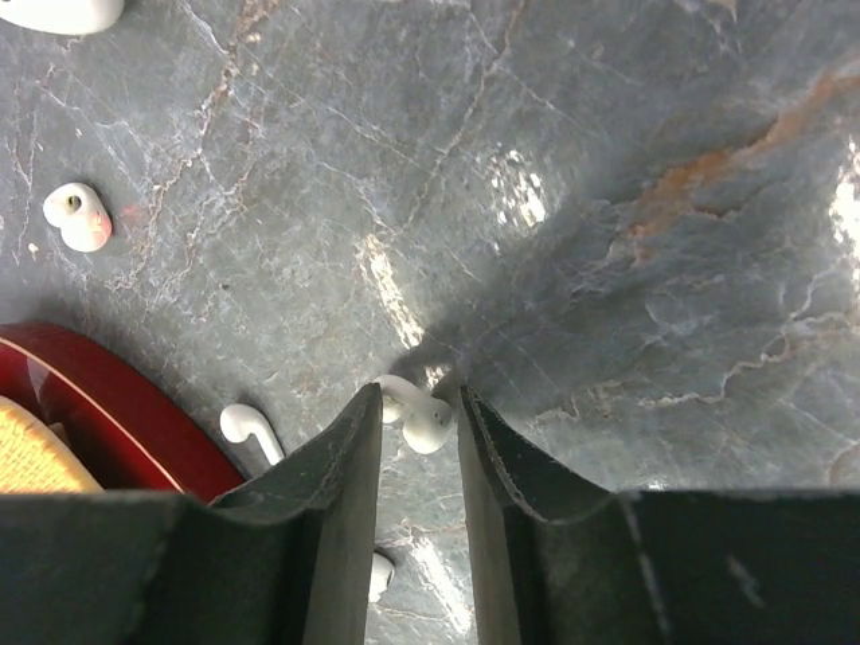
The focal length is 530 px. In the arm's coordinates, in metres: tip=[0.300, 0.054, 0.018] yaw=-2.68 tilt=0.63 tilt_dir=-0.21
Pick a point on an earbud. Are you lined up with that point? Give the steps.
Earbud: pixel (427, 417)
Going straight down, the gripper lands at: (436, 380)
Gap right in the picture ≈ 0.001 m
Gap up in the picture ≈ -0.008 m
Picture right, in the arm's axes = (cos(yaw), sin(yaw)) = (cos(-2.68), sin(-2.68)) = (-0.895, -0.445)
Picture up, in the arm's axes = (-sin(yaw), cos(yaw)) = (0.445, -0.895)
Move = gap right · picture right + gap up · picture up = 0.001 · (-0.895, -0.445) + (-0.008) · (0.445, -0.895) = (-0.004, 0.007) m
Goal = tip + move = (0.300, 0.054) + (-0.004, 0.007) = (0.296, 0.061) m
Distance to move = √((-0.004)² + 0.007²) = 0.008 m
Lined up (within 0.02 m)? 0.008 < 0.02, so yes
